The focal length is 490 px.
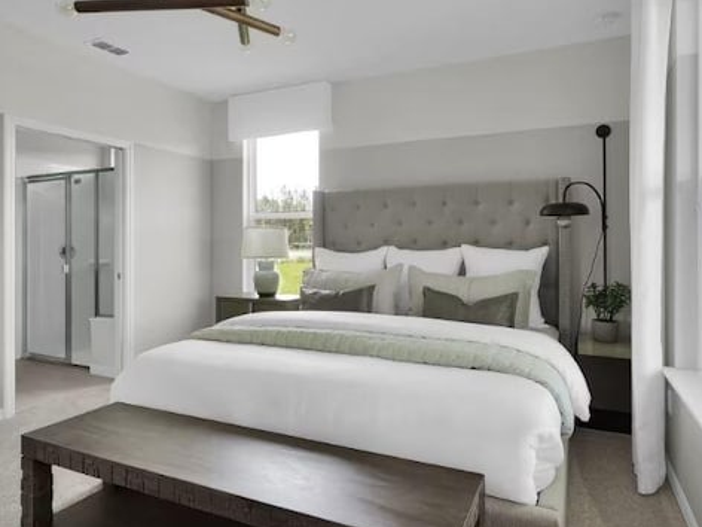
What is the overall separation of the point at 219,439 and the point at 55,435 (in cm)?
61

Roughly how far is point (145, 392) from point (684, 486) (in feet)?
7.66

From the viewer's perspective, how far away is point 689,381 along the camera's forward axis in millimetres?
2072

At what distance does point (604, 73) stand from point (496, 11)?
96 cm

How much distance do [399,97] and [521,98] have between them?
3.21 feet

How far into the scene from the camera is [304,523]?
1296 millimetres

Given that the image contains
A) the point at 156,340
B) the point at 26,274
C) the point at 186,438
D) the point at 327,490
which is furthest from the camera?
the point at 26,274

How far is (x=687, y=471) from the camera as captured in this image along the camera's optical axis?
1.98 meters

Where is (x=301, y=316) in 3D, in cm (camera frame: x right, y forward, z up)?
(-27, 272, -29)

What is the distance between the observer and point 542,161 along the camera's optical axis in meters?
3.48

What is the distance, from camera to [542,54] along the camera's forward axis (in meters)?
3.43

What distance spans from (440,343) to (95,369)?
11.9ft

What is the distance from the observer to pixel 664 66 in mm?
2157

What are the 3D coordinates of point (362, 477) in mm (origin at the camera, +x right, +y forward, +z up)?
(35, 1472, -634)

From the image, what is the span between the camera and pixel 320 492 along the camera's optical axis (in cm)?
140

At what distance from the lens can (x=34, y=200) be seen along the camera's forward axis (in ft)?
16.6

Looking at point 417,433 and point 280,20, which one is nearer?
point 417,433

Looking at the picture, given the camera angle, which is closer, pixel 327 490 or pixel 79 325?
pixel 327 490

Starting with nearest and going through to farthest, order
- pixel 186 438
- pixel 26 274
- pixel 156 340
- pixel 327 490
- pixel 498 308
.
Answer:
pixel 327 490
pixel 186 438
pixel 498 308
pixel 156 340
pixel 26 274

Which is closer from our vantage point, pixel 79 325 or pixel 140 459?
pixel 140 459

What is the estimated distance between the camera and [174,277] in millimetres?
4556

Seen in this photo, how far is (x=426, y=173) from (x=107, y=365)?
3.23 meters

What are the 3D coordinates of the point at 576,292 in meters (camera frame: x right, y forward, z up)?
(1.58, 3.35, -0.20)
